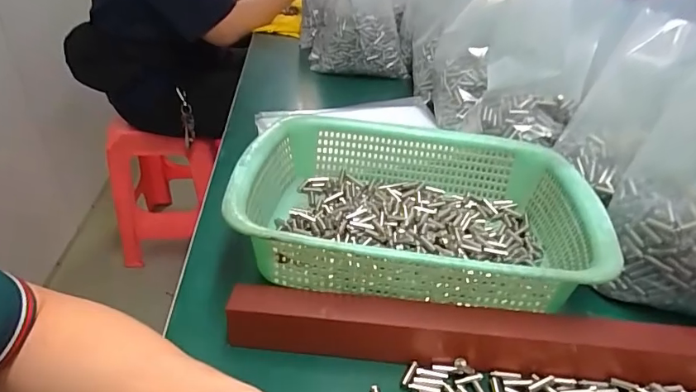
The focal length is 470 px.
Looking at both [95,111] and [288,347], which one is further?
[95,111]

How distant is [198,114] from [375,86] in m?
0.590

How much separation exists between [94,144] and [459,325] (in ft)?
4.283

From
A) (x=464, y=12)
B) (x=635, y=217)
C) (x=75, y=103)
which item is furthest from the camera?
(x=75, y=103)

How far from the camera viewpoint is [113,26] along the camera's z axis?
1.121 m

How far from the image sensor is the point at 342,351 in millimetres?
334

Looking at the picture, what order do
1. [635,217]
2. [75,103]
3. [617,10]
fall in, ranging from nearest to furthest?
[635,217]
[617,10]
[75,103]

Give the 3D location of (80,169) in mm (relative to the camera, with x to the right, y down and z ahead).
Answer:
(-781, -76, 1371)

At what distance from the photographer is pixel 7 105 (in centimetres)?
123.4

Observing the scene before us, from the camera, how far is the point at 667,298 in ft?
1.218

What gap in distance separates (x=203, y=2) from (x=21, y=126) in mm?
636

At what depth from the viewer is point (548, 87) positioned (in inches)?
20.08

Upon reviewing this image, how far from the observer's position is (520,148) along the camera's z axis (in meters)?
0.487

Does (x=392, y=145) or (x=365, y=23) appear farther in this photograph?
(x=365, y=23)

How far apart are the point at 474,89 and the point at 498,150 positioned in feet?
0.601

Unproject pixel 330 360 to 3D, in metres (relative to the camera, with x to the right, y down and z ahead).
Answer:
(-0.013, 0.118, 0.335)

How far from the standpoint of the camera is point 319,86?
2.927 ft

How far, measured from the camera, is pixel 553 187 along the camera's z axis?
1.475 feet

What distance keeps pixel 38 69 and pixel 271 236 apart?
1.161 meters

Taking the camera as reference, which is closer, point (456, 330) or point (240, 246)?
point (456, 330)

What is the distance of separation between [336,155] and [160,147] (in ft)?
3.295

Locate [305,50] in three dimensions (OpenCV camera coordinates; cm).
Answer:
(-9.1, -30.9, 99.9)

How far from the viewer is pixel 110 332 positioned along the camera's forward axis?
0.962 ft
